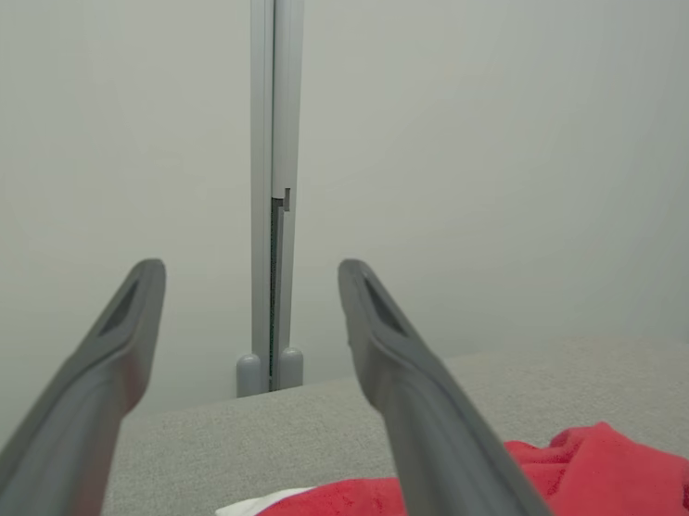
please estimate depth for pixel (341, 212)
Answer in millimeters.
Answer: 686
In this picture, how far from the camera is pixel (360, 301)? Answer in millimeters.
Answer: 92
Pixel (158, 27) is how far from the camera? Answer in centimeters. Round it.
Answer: 50
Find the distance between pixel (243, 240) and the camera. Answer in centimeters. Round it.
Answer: 63
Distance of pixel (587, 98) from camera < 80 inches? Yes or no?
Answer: yes
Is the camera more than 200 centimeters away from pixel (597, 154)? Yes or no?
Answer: no
